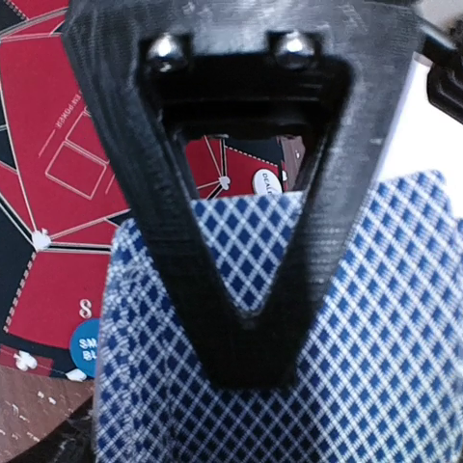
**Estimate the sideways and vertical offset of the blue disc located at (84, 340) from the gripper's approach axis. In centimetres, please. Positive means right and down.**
[-11.2, 8.2]

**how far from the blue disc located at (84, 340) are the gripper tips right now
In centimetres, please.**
17.9

